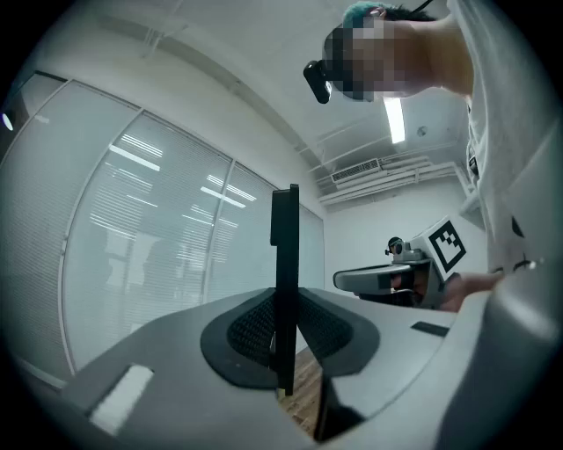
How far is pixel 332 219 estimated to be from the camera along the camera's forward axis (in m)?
2.986

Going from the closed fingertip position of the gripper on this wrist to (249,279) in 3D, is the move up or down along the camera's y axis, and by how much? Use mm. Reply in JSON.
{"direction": "down", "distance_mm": 517}

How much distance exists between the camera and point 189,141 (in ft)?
3.412

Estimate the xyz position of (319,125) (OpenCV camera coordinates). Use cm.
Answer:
(65.3, -174.7, 195.7)

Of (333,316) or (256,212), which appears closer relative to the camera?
(333,316)

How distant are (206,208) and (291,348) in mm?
1267

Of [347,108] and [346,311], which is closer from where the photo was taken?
[346,311]

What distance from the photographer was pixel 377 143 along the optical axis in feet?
6.591

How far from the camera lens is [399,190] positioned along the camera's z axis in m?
2.275

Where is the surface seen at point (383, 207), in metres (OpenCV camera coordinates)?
(2.119, -0.361, 2.396)

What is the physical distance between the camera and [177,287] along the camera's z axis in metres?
0.812

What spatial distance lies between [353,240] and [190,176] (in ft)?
9.350

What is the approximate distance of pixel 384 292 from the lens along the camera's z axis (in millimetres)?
124

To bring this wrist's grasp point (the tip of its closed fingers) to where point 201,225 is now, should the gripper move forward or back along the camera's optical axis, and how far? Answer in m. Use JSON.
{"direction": "forward", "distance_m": 0.944}

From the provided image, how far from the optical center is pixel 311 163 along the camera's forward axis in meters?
2.880

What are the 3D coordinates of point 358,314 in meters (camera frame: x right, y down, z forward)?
(0.044, 0.052, 0.062)

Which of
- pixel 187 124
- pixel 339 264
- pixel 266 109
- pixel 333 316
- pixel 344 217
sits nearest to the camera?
pixel 333 316

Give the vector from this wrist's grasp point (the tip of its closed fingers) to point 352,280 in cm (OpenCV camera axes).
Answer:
(8.0, 1.7, 3.9)

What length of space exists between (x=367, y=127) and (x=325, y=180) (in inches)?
58.46

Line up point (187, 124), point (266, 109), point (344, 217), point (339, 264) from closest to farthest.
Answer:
point (187, 124) < point (266, 109) < point (339, 264) < point (344, 217)

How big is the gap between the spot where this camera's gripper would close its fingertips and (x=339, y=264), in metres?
2.752

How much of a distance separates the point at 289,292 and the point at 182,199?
1238mm

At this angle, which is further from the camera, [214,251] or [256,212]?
[256,212]

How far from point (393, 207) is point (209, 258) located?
10.580 feet

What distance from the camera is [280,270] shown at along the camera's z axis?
0.343 ft

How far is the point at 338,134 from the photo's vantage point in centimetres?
204.7

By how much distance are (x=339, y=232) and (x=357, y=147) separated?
1814 mm
